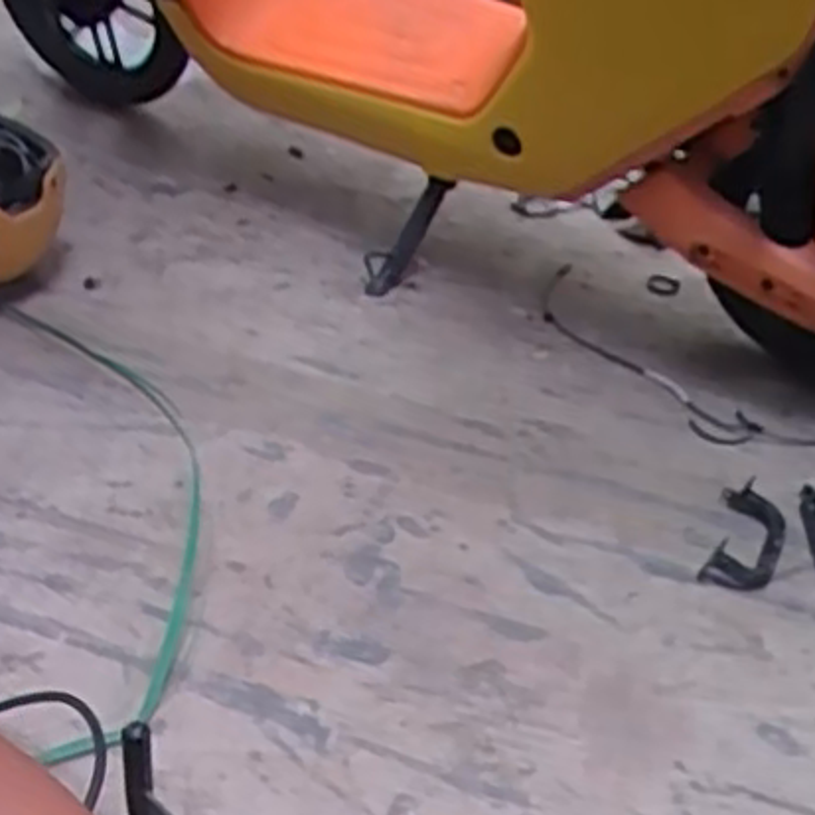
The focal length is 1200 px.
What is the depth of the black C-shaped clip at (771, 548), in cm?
120.8
